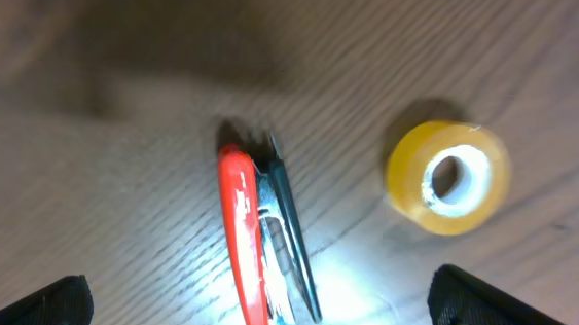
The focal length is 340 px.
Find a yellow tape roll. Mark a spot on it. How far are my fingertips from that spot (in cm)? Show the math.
Where the fingertips would meet: pixel (247, 301), depth ≈ 9.5 cm
Yellow tape roll: pixel (450, 214), depth ≈ 16.6 cm
Forward = object depth − fingertip depth = 16.6 − 9.5 = 7.1 cm
Right of the fingertips ≈ 10.2 cm
Down from the fingertips ≈ -1.7 cm
Distance = √(forward² + right² + down²) = √(7.1² + 10.2² + (-1.7)²) = 12.5 cm
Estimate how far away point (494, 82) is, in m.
0.170
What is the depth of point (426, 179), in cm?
16.0
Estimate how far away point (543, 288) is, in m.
0.205
